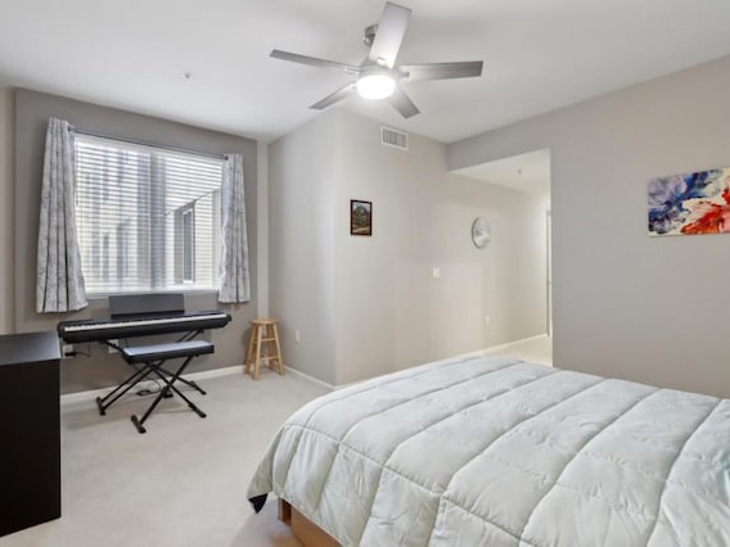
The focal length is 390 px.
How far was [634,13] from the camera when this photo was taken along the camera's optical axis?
7.27 feet

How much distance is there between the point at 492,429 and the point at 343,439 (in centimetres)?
53

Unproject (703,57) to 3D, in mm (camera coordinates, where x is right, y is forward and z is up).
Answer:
(2336, 2658, 1494)

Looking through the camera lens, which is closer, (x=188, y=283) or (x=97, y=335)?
(x=97, y=335)

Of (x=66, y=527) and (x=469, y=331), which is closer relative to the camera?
(x=66, y=527)

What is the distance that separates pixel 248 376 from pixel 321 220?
6.11 ft

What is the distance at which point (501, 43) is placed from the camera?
2509 millimetres

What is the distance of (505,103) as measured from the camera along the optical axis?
3417 millimetres

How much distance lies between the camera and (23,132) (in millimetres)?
3179

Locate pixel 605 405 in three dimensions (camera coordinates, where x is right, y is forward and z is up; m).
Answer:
(0.99, 1.59, -0.54)

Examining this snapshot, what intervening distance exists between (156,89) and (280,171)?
1451mm

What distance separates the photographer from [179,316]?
11.5 ft

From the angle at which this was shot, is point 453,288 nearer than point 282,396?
No

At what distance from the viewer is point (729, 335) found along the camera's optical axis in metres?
2.65

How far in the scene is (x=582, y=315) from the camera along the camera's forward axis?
338cm

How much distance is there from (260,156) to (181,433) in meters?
3.06

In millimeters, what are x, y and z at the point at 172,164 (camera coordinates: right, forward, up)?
(-1939, 3927, 1097)

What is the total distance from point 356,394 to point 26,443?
1522mm

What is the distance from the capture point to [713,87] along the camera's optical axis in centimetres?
270

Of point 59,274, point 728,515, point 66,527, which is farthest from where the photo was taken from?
point 59,274

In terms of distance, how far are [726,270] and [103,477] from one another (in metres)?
4.16

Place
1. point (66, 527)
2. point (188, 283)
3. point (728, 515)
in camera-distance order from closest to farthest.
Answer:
point (728, 515) → point (66, 527) → point (188, 283)

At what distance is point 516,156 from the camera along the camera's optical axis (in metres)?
3.89
